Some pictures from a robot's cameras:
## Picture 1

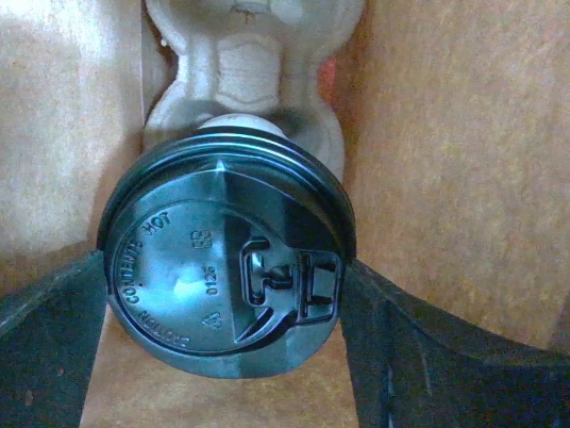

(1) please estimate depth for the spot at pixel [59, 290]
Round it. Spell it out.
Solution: ten centimetres
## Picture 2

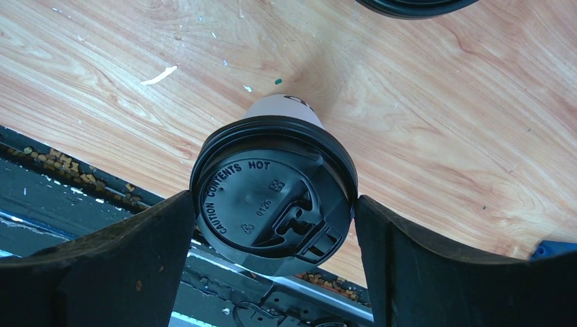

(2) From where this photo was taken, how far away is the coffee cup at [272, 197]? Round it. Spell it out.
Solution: fourteen centimetres
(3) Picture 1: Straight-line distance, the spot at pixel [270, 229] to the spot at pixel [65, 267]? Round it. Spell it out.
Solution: six centimetres
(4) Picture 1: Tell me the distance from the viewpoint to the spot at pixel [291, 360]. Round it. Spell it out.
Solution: fifteen centimetres
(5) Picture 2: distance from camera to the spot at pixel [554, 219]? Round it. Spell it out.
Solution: twenty-nine centimetres
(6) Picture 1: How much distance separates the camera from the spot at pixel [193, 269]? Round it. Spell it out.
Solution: fourteen centimetres
